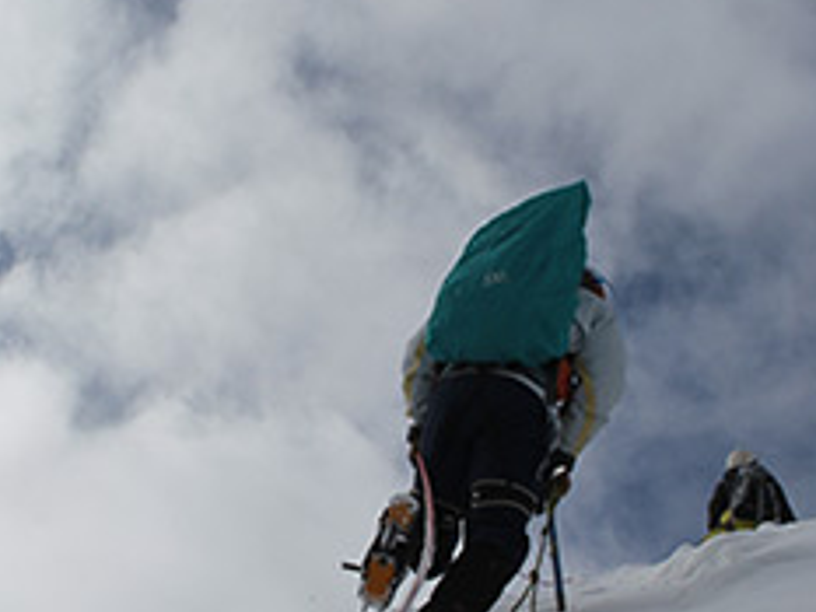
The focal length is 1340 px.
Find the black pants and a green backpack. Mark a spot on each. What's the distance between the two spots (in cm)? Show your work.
Black pants: pixel (481, 491), depth ≈ 387.1 cm
Green backpack: pixel (516, 285), depth ≈ 404.4 cm
Gap in the image plane ≈ 62.1 cm
Depth gap = 404.4 − 387.1 = 17.3 cm
Total distance = √(gap in the image plane² + depth gap²) = √(62.1² + 17.3²) = 64.5 cm
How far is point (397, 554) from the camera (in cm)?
415.0
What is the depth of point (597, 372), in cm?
416.2
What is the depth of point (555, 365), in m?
4.100
